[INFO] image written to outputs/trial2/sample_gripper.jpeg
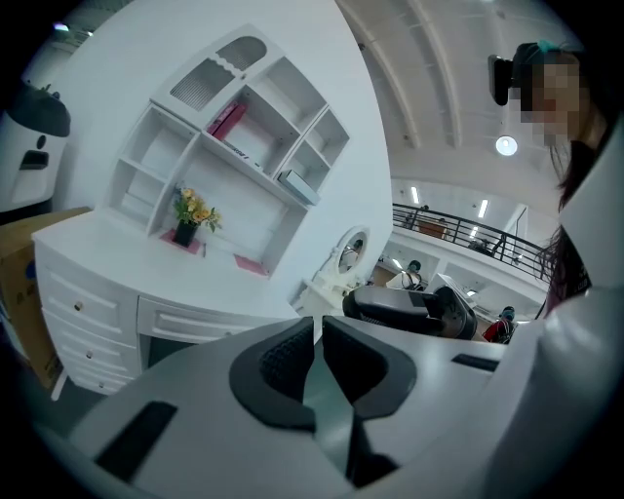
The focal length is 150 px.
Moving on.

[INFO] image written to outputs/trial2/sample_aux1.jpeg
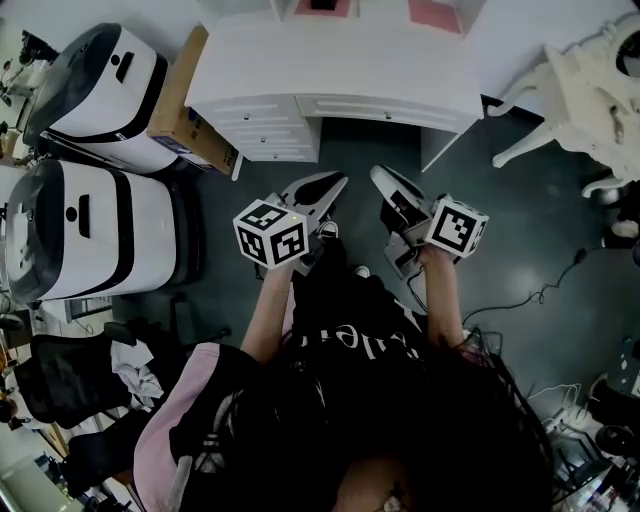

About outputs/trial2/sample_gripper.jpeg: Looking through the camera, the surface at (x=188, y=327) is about 0.35 m away.
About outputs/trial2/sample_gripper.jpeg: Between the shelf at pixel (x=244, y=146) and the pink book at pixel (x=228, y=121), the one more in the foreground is the pink book.
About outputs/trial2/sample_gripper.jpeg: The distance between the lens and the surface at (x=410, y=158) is 4.47 m.
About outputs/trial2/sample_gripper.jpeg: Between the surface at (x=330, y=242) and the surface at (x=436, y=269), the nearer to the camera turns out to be the surface at (x=330, y=242).
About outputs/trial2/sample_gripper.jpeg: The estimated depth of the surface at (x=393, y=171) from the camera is 5.10 m.
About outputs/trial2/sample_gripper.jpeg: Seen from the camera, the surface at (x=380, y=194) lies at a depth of 1.90 m.
